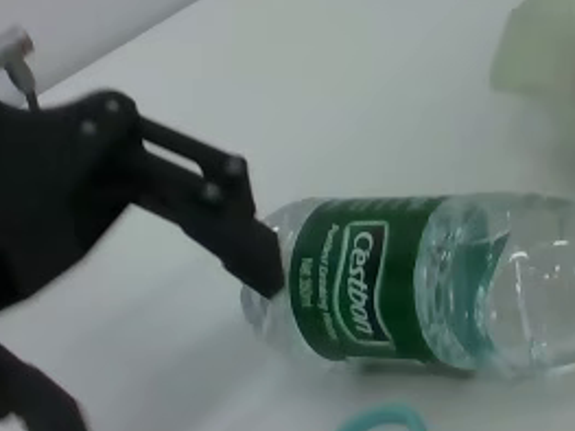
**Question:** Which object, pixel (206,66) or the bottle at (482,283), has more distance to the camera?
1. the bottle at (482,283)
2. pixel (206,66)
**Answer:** 2

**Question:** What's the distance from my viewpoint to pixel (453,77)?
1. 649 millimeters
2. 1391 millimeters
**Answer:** 1

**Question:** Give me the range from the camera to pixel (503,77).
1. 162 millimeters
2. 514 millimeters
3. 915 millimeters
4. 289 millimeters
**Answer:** 2

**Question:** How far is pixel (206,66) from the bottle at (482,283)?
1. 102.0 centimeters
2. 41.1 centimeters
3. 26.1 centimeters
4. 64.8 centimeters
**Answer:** 2

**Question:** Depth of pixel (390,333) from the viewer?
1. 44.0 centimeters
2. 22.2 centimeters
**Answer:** 1

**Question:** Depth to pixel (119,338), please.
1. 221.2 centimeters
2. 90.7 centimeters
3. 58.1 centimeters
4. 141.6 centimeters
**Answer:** 3

